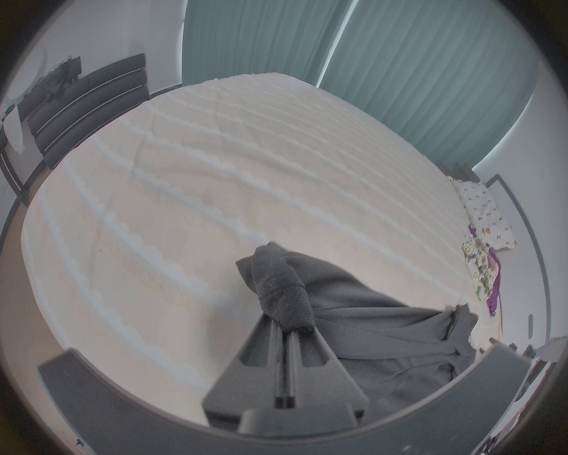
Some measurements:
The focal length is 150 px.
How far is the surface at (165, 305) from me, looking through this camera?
approximately 4.4in

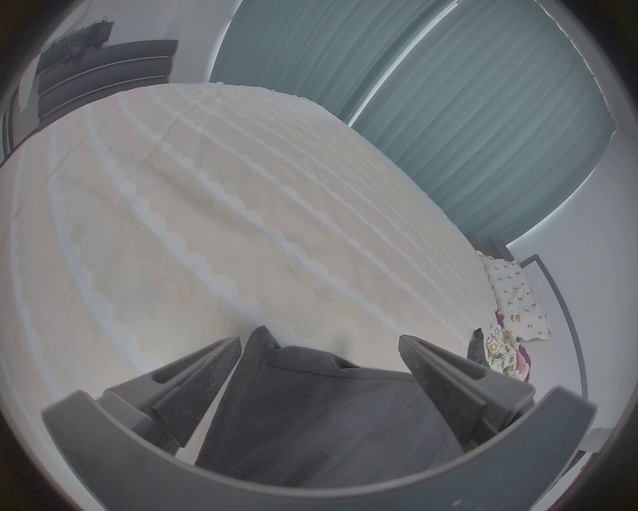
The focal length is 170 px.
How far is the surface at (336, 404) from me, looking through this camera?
approximately 4.2in

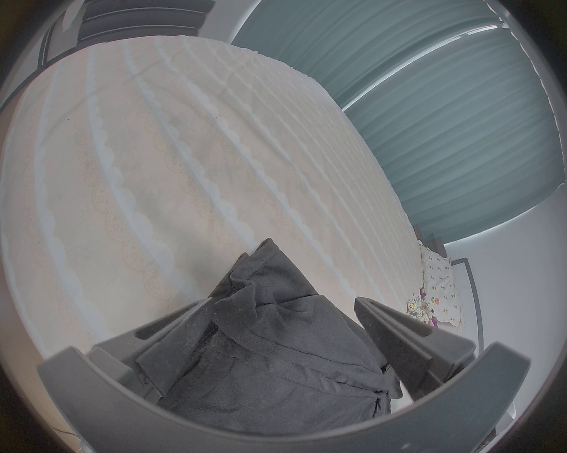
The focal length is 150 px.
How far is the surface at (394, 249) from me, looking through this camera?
approximately 19.4in

